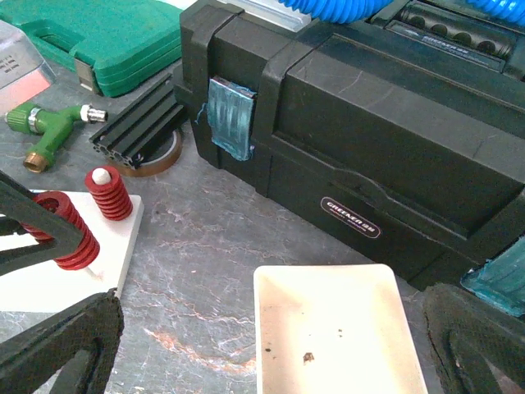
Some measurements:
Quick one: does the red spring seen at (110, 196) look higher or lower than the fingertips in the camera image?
higher

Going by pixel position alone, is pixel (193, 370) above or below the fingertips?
below

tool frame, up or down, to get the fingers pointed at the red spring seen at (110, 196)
down

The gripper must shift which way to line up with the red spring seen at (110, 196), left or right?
left

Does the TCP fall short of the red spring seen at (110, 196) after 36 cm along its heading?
no

